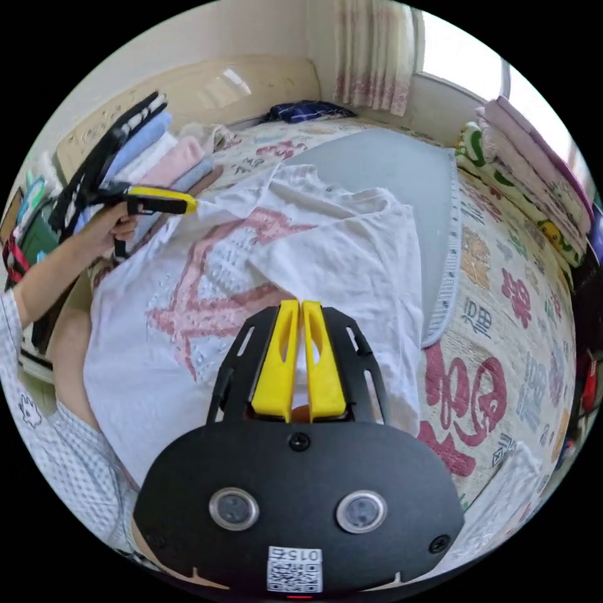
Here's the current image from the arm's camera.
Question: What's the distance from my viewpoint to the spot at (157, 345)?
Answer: 33.3 cm

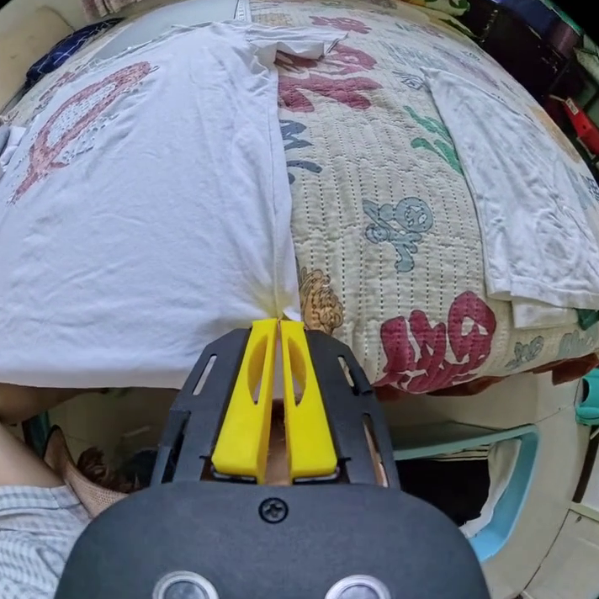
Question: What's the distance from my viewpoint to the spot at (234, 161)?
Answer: 36.6 cm

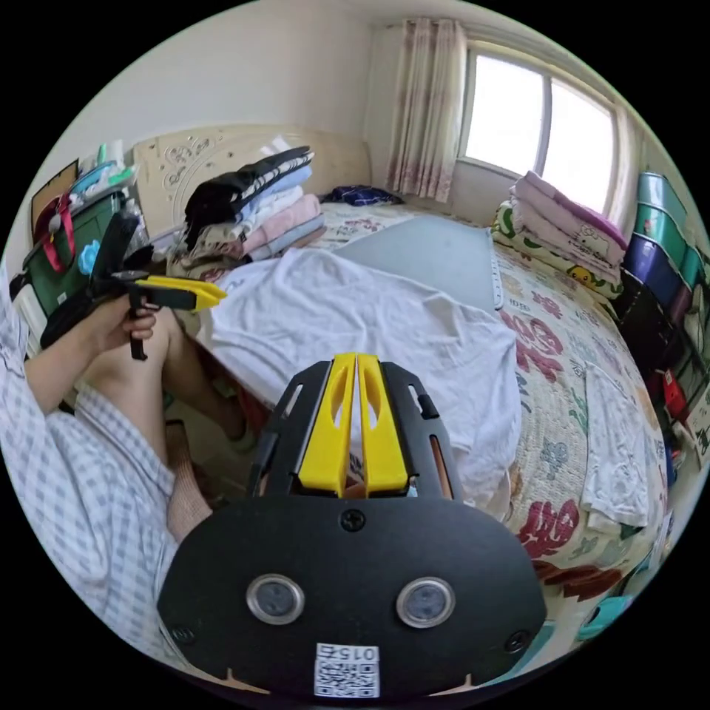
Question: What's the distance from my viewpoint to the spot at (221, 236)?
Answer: 61.0 cm

